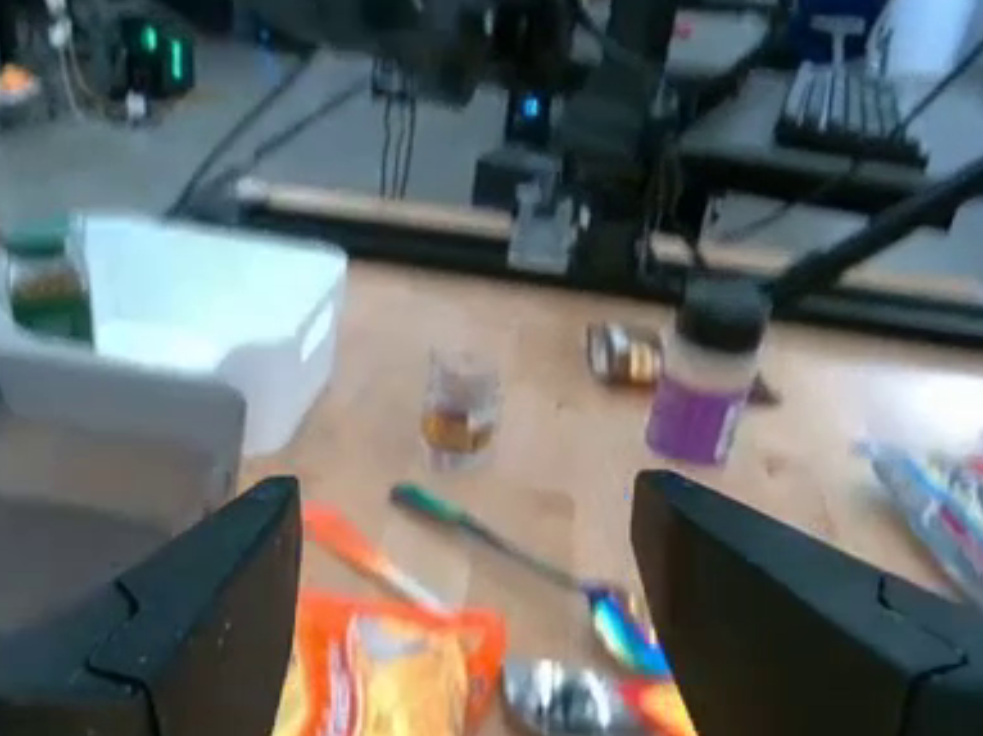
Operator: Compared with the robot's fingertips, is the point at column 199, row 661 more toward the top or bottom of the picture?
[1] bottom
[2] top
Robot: [1] bottom
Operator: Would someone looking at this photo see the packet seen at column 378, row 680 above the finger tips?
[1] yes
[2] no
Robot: [2] no
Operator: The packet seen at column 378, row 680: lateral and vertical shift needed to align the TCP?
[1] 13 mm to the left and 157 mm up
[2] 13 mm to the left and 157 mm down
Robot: [2] 13 mm to the left and 157 mm down
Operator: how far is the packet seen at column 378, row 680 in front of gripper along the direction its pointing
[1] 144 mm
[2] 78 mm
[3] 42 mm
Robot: [1] 144 mm
